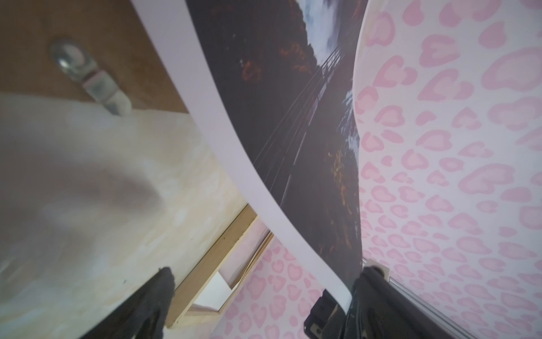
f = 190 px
How much do the fingers need to go left or right to get in line with the metal clip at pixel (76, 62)?
Answer: Approximately 5.3 centimetres to the left.
wrist view, fingers at the metal clip, up or down?
Answer: I'd say up.
